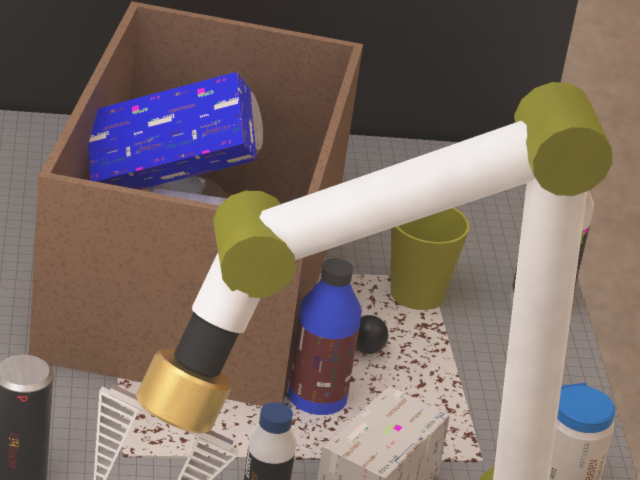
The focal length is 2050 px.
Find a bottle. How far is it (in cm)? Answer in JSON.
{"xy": [326, 342], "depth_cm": 199.4}
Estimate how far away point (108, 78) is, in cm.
215.3
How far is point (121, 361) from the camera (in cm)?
204.2
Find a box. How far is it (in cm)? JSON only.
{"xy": [387, 441], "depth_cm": 190.4}
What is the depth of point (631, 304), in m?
3.931
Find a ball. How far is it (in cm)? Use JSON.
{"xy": [372, 334], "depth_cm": 211.2}
